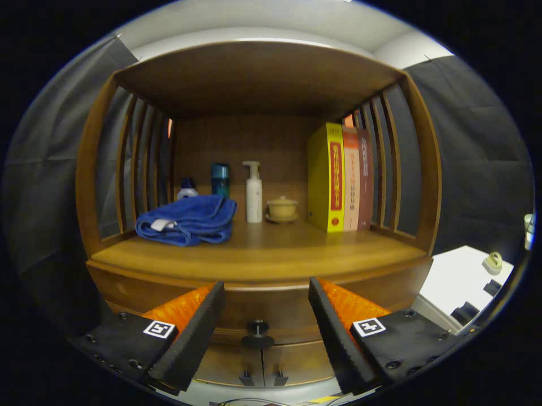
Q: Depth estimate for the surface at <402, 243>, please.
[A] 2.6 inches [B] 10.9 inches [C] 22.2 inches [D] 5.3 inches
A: B
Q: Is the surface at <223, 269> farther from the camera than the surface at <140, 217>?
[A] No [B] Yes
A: A
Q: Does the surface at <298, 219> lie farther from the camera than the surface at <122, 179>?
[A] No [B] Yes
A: B
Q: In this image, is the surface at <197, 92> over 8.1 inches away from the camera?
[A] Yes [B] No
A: A
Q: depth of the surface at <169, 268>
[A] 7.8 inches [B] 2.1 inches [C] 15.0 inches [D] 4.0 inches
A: A
